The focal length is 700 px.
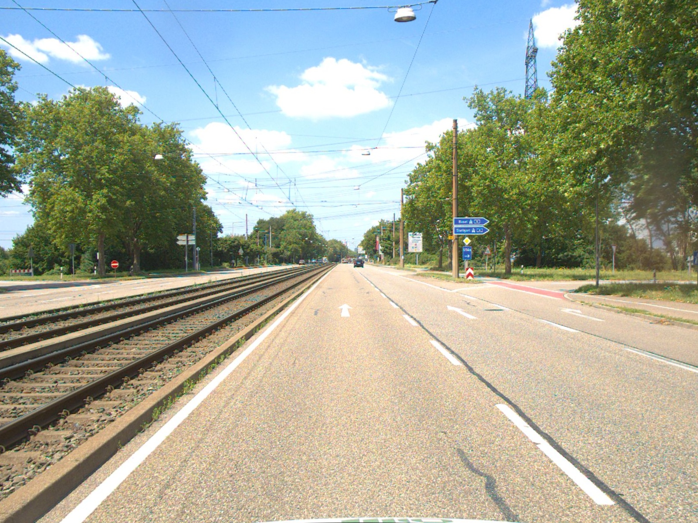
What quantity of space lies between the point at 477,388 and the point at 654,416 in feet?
6.79

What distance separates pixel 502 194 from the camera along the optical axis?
52.2 meters

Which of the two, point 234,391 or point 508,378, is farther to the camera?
point 508,378

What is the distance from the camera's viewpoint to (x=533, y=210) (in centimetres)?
5608

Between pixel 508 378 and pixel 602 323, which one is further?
pixel 602 323

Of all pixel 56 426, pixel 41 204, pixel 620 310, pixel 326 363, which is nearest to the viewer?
pixel 56 426

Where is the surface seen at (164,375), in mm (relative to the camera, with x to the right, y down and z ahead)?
(-2403, 1422, 9235)

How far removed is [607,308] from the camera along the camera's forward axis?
23.0 metres

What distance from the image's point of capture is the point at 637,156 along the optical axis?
2738 cm

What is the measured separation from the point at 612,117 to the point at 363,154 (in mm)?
21939

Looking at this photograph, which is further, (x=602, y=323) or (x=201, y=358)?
(x=602, y=323)

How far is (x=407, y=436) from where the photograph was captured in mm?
6141

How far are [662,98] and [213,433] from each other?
23.0 m

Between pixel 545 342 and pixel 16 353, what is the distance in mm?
9110

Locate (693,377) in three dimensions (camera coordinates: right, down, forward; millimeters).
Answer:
(4621, 1489, 9394)

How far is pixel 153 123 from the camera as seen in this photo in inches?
3030

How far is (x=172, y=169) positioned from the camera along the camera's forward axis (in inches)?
3103

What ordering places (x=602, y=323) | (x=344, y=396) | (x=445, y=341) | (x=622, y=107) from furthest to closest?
(x=622, y=107), (x=602, y=323), (x=445, y=341), (x=344, y=396)

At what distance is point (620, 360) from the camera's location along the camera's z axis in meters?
11.0

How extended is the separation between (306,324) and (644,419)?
10.1 meters

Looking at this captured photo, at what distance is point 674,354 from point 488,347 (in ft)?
10.1

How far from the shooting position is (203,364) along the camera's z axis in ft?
30.6

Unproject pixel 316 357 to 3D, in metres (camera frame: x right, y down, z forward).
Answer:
(-0.51, 1.43, 11.02)
